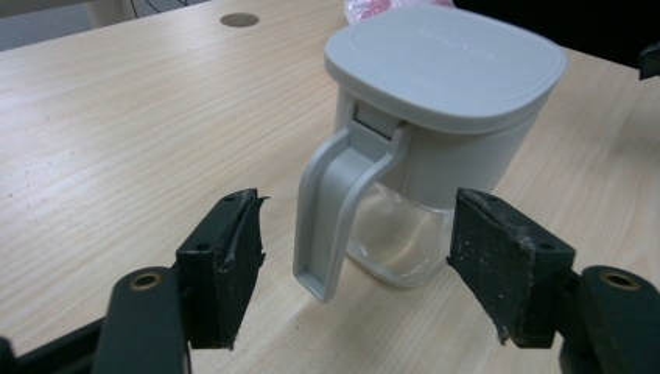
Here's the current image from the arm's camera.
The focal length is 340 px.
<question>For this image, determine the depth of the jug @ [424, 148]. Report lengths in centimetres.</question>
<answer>about 11.1 centimetres</answer>
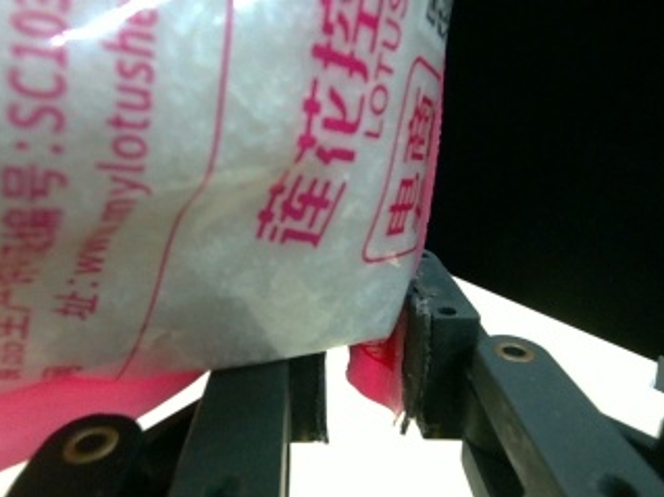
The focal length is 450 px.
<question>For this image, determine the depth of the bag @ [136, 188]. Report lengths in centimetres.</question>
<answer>about 4.9 centimetres</answer>
